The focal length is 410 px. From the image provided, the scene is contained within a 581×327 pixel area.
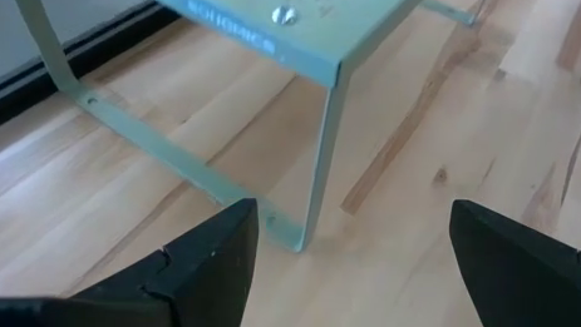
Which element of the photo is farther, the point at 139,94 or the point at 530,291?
the point at 139,94

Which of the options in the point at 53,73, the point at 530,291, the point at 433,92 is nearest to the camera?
the point at 530,291

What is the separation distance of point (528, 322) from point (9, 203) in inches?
11.45

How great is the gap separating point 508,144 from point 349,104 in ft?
0.43

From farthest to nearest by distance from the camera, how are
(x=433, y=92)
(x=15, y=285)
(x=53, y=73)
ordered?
(x=433, y=92) → (x=53, y=73) → (x=15, y=285)

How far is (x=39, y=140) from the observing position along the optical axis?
294 mm

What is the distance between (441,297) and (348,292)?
0.185ft

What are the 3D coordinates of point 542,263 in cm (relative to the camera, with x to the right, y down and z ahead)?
(4.4, 1.7, 6.8)

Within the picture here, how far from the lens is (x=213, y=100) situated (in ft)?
1.07

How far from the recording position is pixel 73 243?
0.25 metres

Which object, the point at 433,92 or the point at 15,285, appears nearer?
the point at 15,285

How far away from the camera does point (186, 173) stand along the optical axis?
0.28 meters

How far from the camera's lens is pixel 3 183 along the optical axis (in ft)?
0.90

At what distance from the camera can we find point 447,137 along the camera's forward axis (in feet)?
1.03

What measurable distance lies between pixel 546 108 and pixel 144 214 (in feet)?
1.10

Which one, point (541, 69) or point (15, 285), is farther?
point (541, 69)

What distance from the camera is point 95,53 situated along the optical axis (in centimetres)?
33.3

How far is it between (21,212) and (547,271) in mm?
286

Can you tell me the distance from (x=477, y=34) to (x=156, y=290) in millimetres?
425

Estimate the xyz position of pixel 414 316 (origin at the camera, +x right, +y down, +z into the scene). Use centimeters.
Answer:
(7.2, 8.9, 23.4)

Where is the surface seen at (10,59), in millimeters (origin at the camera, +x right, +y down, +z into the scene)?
(-1024, -384, 1541)

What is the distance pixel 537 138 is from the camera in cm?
31.8

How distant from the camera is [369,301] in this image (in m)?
0.24
